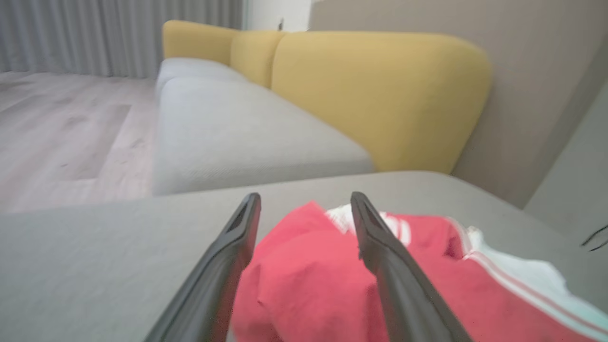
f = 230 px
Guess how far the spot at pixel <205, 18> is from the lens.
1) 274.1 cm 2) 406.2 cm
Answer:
1) 274.1 cm
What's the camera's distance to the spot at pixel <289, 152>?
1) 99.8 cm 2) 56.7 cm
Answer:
2) 56.7 cm
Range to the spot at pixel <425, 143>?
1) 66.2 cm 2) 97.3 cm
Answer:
1) 66.2 cm
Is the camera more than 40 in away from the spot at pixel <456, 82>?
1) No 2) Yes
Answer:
1) No
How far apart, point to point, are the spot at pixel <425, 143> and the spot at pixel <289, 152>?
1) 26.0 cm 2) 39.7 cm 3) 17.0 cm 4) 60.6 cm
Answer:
2) 39.7 cm
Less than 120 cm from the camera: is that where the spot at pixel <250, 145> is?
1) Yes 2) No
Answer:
1) Yes
